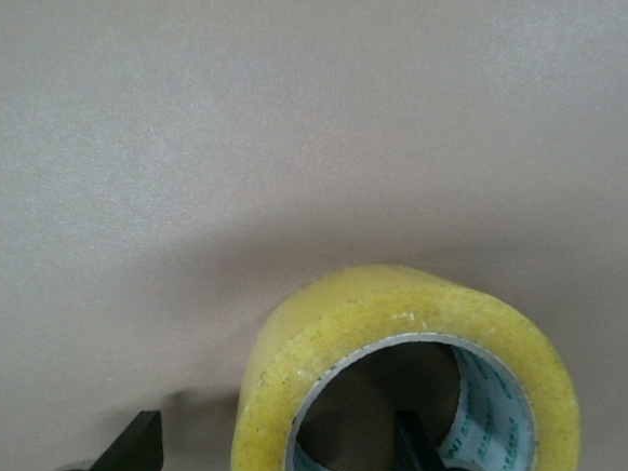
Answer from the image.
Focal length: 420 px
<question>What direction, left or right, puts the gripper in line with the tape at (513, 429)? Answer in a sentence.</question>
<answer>For the tape at (513, 429), it's right.</answer>
